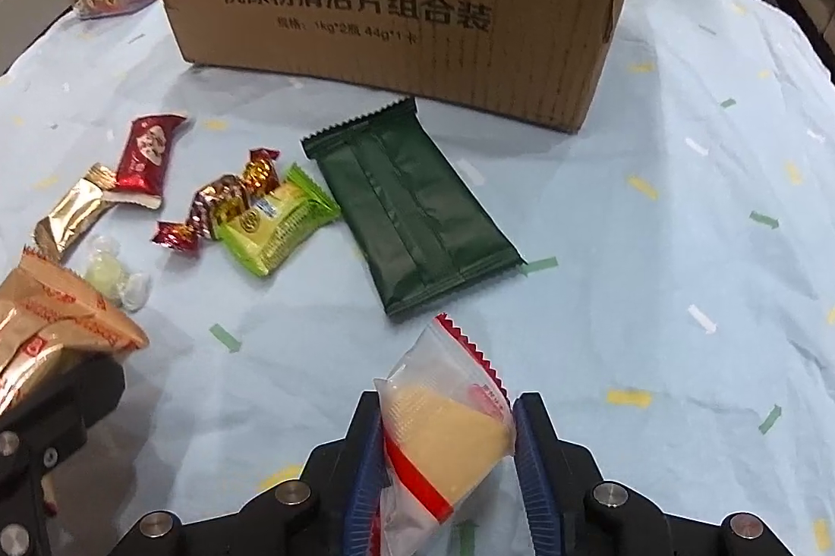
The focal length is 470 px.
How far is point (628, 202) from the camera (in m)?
0.187
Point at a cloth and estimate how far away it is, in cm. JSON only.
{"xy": [708, 229], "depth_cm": 18.2}
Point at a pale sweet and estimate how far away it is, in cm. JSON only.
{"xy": [113, 278], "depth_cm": 15.5}
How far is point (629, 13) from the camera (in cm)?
26.7
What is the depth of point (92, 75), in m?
0.237
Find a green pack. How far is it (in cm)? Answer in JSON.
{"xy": [413, 212], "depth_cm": 17.2}
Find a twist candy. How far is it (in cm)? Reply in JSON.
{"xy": [218, 202], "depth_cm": 16.5}
